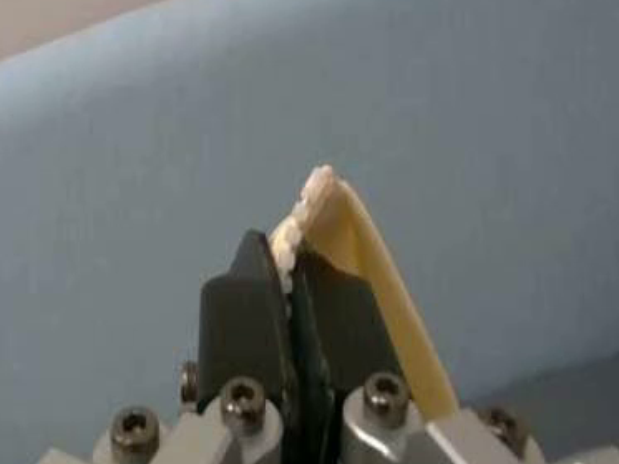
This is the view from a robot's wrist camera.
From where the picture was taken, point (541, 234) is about fifty-six centimetres away.
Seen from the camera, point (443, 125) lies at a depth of fifty-three centimetres.
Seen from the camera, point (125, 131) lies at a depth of forty-nine centimetres.
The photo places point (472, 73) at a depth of fifty-two centimetres.
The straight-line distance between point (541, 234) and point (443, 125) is thirteen centimetres.
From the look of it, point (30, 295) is fifty-one centimetres from the camera.
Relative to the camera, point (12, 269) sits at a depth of fifty centimetres.
